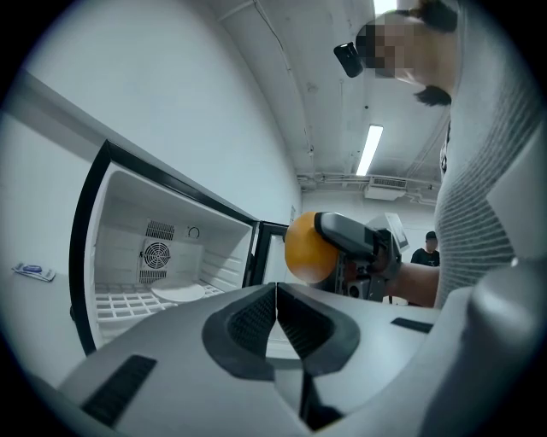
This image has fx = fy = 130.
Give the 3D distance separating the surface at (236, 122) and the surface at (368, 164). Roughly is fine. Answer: Just about 2.3 m.
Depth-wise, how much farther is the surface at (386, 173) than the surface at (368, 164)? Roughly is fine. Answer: It's 0.6 m farther away.
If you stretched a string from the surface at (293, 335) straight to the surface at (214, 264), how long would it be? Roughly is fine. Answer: Straight line: 0.4 m.
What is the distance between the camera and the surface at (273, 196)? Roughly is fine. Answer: 2.1 m, roughly.
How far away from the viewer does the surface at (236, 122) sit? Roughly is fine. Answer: It's about 1.1 m away.
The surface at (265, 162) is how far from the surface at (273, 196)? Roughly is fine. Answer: Roughly 0.6 m in a straight line.
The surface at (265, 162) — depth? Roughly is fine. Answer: I'd say 1.7 m.
